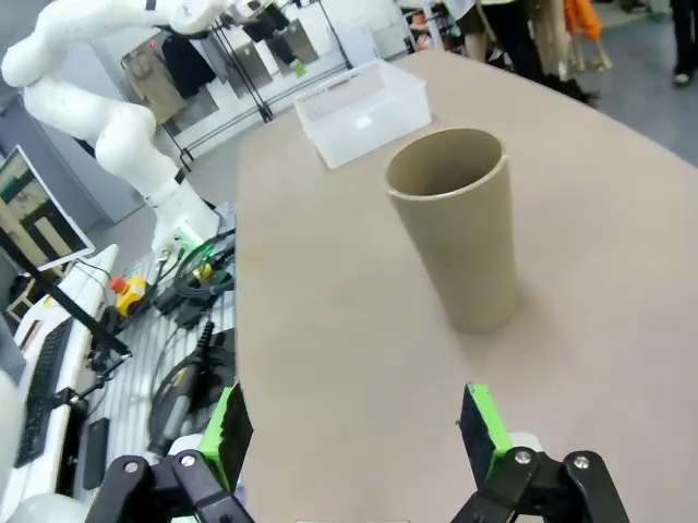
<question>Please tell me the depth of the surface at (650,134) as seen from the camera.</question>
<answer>Around 158.4 cm.</answer>
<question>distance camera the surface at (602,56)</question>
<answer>Around 212.6 cm.</answer>
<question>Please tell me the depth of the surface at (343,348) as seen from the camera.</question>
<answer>Around 38.5 cm.</answer>
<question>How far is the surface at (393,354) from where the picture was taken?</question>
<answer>Around 35.7 cm.</answer>
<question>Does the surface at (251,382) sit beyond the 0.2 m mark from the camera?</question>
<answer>Yes.</answer>
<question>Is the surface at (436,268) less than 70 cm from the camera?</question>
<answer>Yes.</answer>
